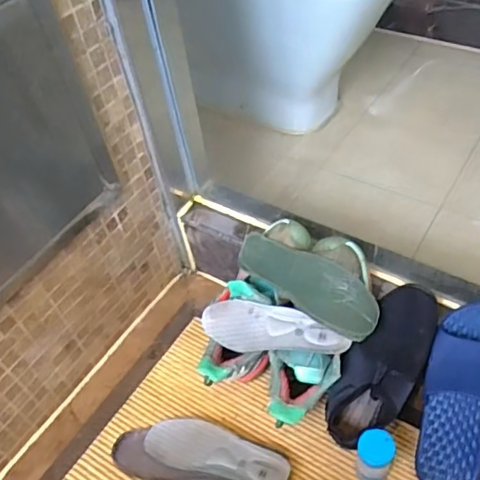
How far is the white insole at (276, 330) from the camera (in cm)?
78.9
